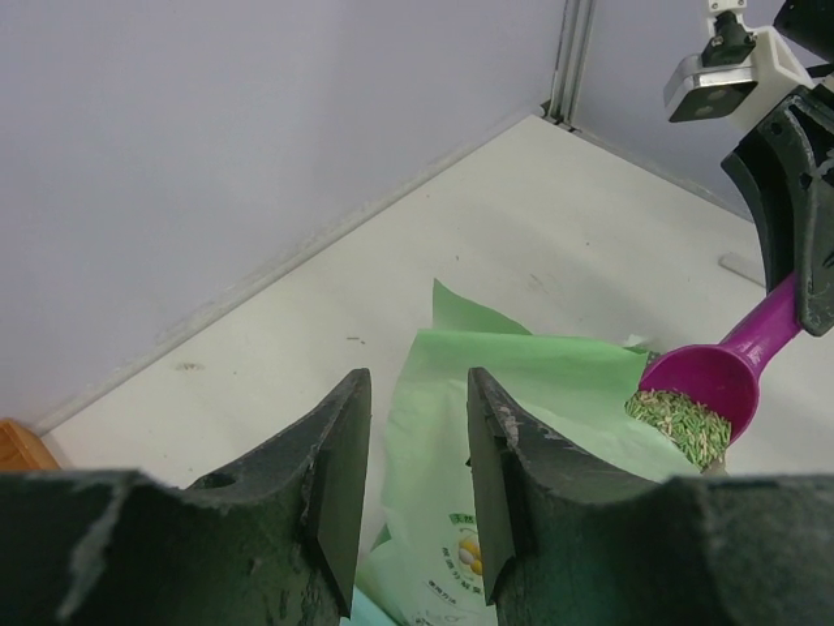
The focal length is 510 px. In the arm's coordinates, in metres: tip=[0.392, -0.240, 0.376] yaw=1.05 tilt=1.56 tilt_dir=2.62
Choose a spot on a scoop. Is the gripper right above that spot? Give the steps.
Scoop: at (719, 374)
Spot straight below the gripper: (441, 528)
Gap right in the image ~ 0.157 m
Gap up in the image ~ 0.068 m
Image right, in the arm's axes = (cos(yaw), sin(yaw)) = (cos(1.05), sin(1.05)) = (0.498, 0.867)
Image up, in the arm's axes = (-sin(yaw), cos(yaw)) = (-0.867, 0.498)
Move = gap right * image right + gap up * image up = 0.157 * (0.498, 0.867) + 0.068 * (-0.867, 0.498) = (0.019, 0.170) m
New position = tip + move = (0.392, -0.240) + (0.019, 0.170) = (0.411, -0.070) m
Length of the move = sqrt(0.019**2 + 0.170**2) = 0.171 m
Lined up (within 0.02 m)? 0.171 >= 0.02, so no
